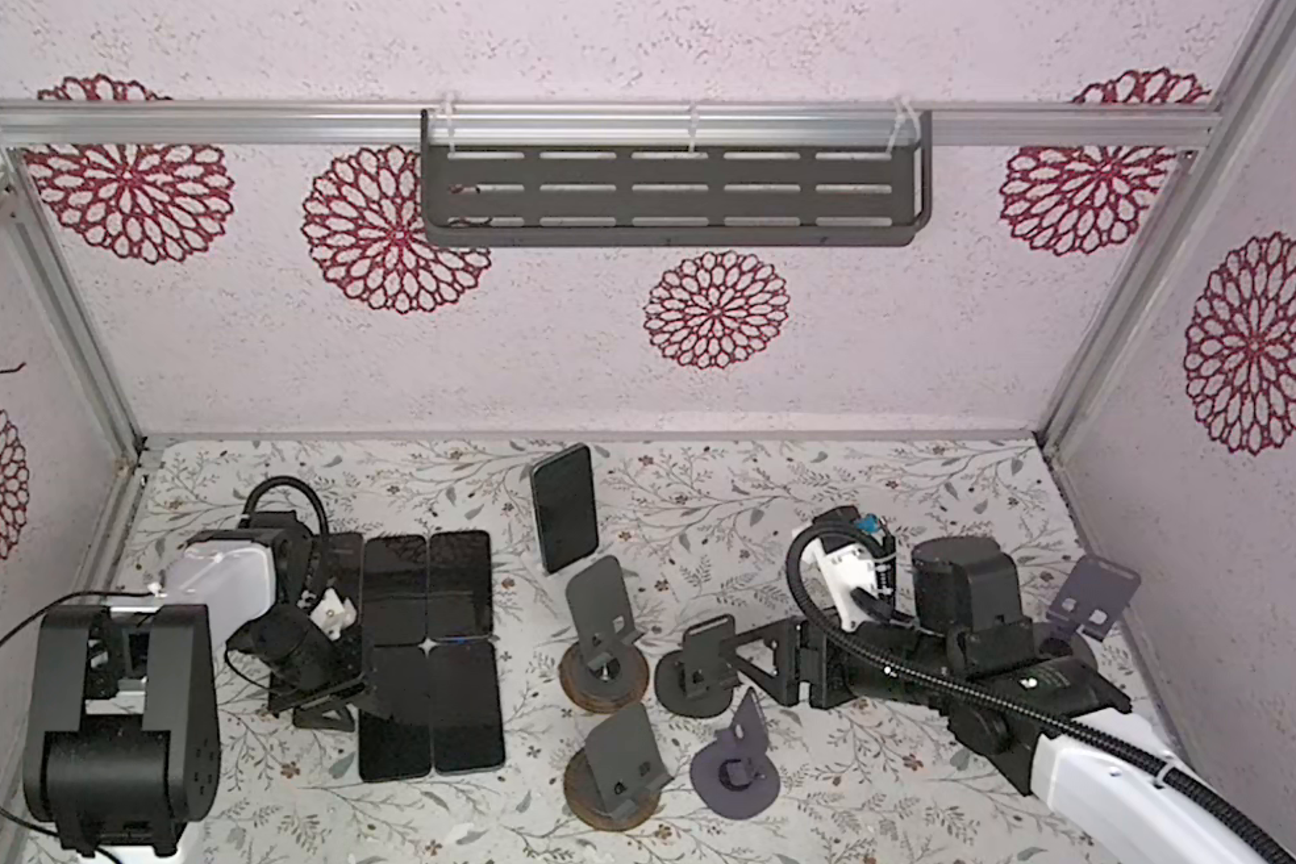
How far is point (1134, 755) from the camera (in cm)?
54.5
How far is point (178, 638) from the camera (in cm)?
56.4
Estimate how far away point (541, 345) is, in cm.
118.9
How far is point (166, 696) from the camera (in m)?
0.556
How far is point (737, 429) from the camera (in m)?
1.277
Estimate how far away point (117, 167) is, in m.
0.998
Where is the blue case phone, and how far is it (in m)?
(458, 577), 1.101 m
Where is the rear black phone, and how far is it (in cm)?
(563, 489), 100.5 cm
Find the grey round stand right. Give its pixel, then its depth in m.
(1088, 600), 0.982 m
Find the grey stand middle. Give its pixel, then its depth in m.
(699, 680), 0.963 m
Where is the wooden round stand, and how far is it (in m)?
(616, 779), 0.875 m
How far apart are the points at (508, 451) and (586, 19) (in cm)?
51.3
